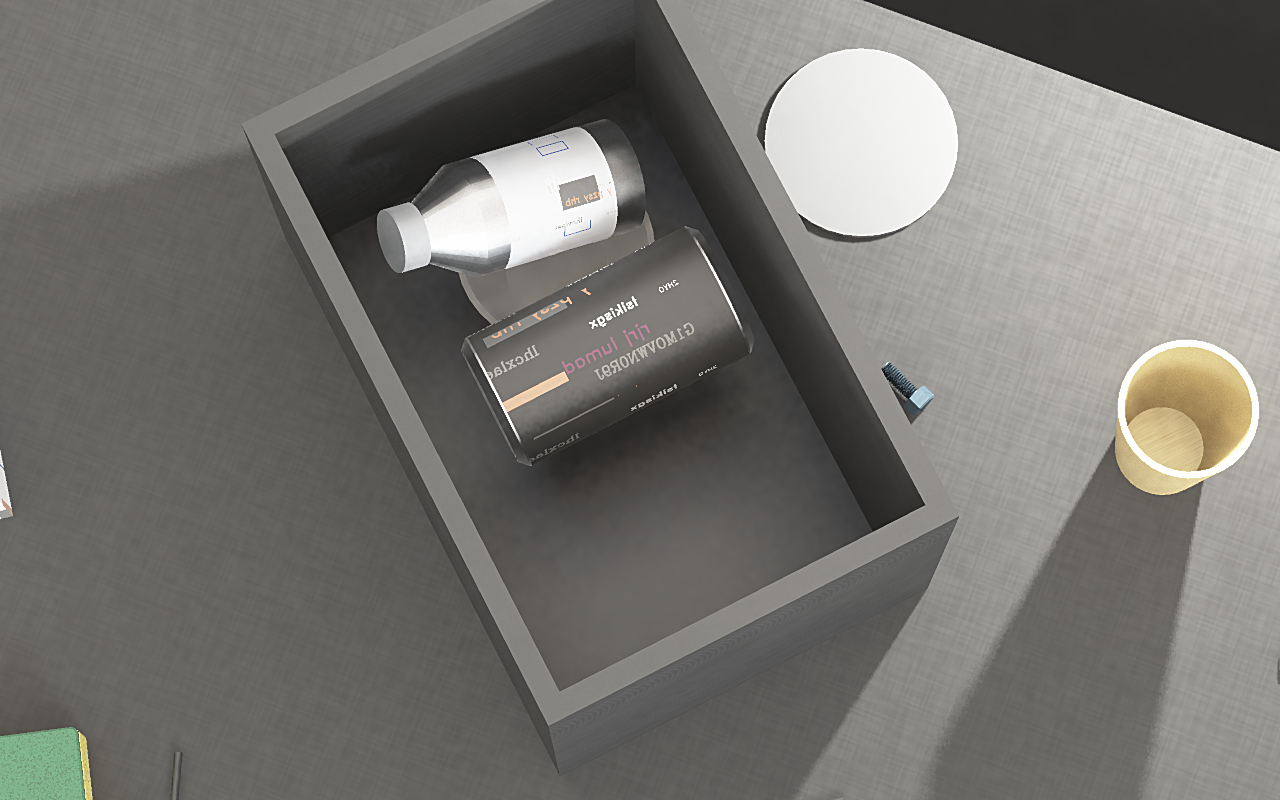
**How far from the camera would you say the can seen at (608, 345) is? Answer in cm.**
Somewhere near 190 centimeters.

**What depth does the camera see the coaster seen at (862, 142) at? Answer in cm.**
It's roughly 207 centimeters from the lens.

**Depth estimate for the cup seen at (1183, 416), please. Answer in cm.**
Maybe 204 centimeters.

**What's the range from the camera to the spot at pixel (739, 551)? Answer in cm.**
Maybe 203 centimeters.

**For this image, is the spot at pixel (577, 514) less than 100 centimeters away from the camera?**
no

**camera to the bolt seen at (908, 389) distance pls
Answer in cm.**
Roughly 204 centimeters from the viewpoint.

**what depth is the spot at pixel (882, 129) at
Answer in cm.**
Looks like 207 centimeters.

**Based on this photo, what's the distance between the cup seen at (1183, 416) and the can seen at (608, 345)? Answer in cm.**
Estimated: 32 centimeters.

